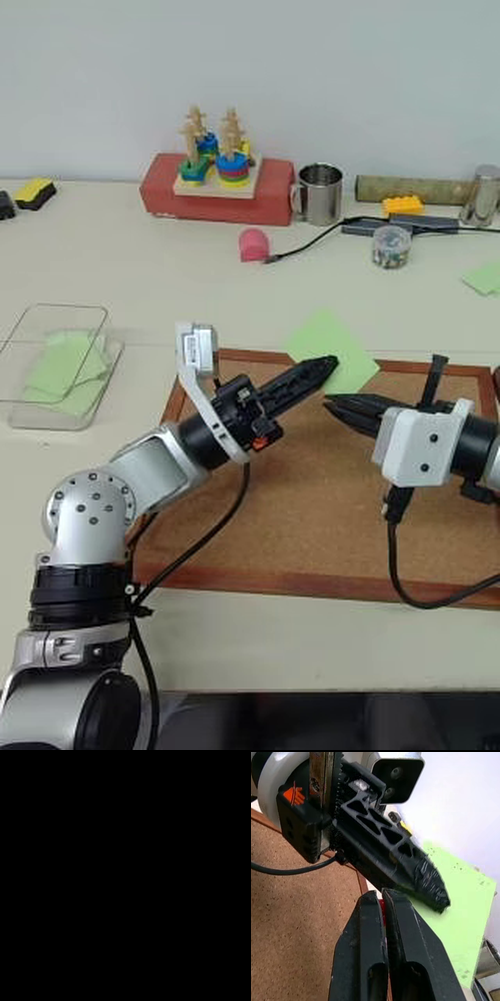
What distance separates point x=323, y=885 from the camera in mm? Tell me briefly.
Close to 267 millimetres.
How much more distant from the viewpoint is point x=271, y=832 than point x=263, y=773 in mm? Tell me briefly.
Roughly 138 millimetres.
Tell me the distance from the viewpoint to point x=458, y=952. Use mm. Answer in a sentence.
I'd estimate 113 millimetres.
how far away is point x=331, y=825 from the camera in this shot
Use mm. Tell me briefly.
Roughly 115 millimetres from the viewpoint.
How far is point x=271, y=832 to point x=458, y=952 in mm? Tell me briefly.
Looks like 231 millimetres.
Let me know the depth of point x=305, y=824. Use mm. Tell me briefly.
103 millimetres.
